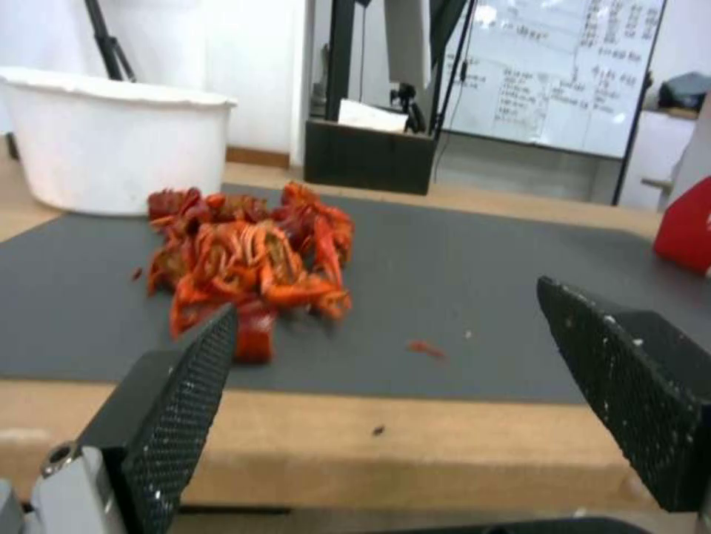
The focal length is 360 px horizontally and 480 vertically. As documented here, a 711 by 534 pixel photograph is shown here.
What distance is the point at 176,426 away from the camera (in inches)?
3.27

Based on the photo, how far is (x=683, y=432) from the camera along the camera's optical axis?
0.068m

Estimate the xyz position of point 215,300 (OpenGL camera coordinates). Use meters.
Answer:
(-0.076, -0.012, -0.196)

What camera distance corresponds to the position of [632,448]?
80 millimetres

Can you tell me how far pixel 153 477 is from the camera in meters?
0.074

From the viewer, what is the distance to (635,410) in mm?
78

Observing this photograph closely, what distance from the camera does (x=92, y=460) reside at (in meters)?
0.067

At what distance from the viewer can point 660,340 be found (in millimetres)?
81

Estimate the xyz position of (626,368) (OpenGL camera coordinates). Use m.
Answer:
(0.061, -0.017, -0.080)

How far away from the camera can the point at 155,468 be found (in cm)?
7.5

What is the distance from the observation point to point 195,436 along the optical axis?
92mm
